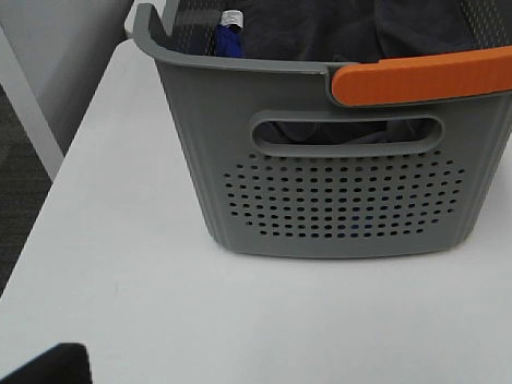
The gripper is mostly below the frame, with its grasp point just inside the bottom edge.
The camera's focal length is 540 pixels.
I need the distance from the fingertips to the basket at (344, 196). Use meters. 0.272 metres
